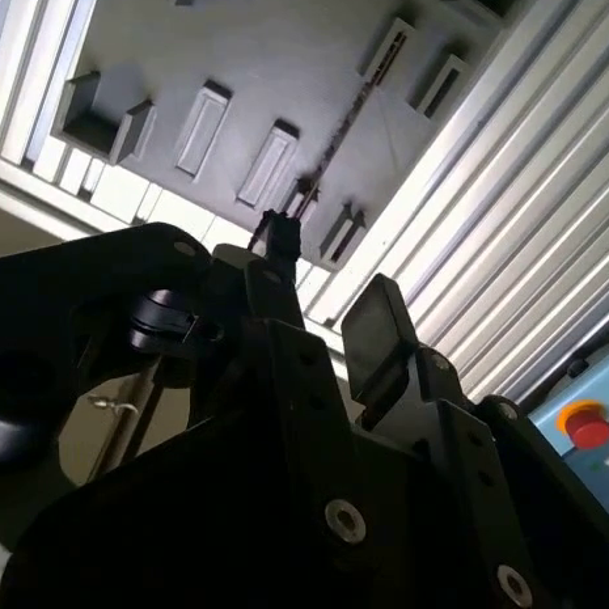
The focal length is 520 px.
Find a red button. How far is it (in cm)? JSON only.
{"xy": [588, 428], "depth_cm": 37.7}
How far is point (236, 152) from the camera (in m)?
0.326
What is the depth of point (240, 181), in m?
0.335
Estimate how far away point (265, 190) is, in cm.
33.3
